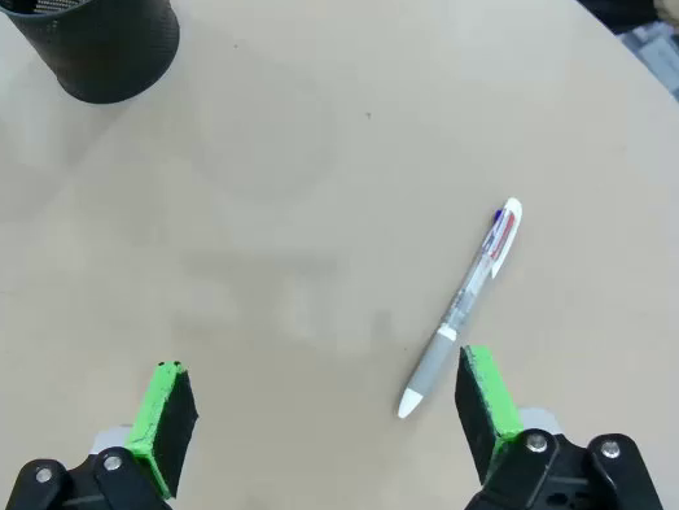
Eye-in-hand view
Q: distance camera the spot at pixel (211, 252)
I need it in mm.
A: 240 mm
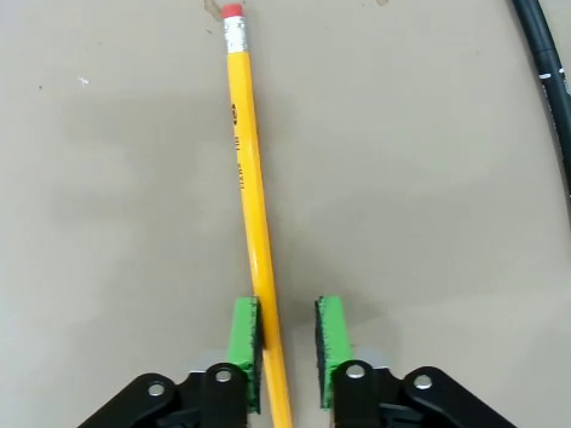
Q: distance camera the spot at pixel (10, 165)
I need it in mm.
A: 149 mm
